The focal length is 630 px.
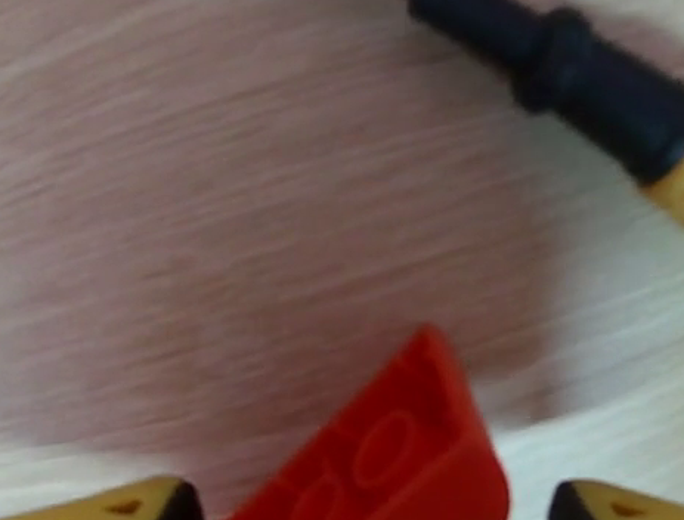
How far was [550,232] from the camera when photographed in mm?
94

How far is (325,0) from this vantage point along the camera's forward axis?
0.267ft

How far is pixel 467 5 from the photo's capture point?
73 mm

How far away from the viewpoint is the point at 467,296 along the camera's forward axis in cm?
9.7

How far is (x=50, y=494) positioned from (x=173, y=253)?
63 millimetres

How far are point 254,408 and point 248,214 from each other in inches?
1.34

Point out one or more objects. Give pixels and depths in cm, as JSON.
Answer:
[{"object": "brick", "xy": [365, 513], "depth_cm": 7.9}]

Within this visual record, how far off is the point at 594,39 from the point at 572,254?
0.04m

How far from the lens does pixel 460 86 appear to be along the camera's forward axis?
0.09 metres

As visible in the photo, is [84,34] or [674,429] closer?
[84,34]

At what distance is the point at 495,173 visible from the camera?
9.1 cm

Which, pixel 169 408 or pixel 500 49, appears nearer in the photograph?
pixel 500 49

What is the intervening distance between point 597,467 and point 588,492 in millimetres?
32

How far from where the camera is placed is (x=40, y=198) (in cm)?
9.0

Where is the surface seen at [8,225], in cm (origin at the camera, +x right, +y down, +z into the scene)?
(-5.5, -0.5, 9.1)

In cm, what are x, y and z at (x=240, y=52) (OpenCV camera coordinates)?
(-1.5, -2.9, 8.4)

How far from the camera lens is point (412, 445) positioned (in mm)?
81
